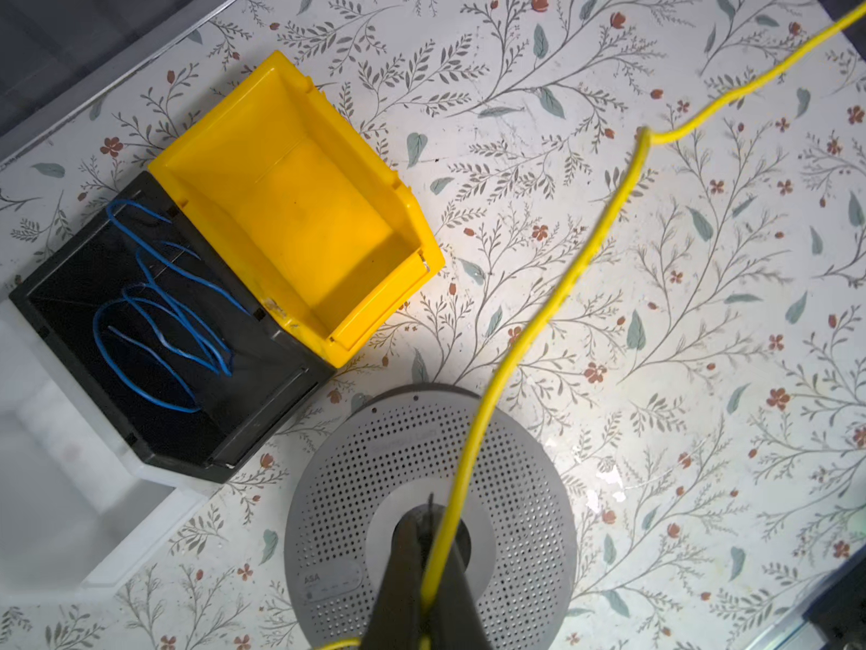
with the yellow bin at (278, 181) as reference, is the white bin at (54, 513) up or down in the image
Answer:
down
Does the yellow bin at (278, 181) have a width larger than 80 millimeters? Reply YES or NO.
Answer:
YES
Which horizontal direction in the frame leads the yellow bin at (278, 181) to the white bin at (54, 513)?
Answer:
left
